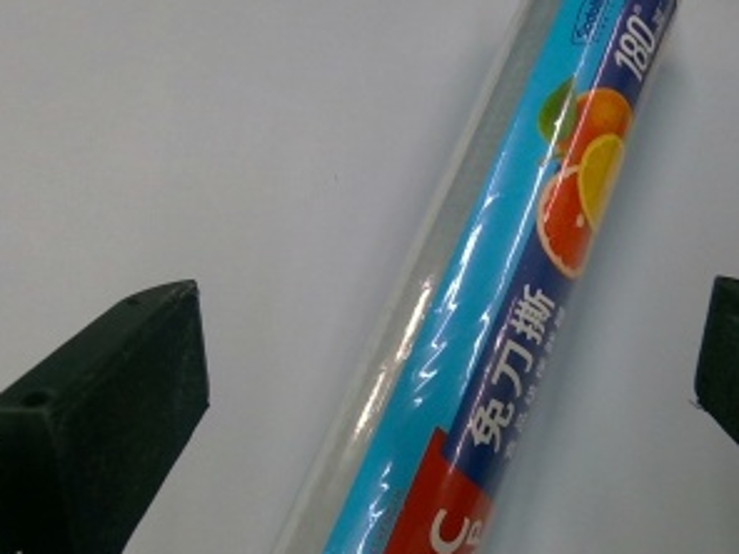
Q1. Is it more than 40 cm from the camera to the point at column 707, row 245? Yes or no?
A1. No.

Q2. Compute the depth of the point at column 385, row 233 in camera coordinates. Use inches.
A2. 9.3 in.

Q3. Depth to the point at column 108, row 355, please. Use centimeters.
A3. 7.0 cm.

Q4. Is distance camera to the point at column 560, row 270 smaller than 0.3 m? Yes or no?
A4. Yes.

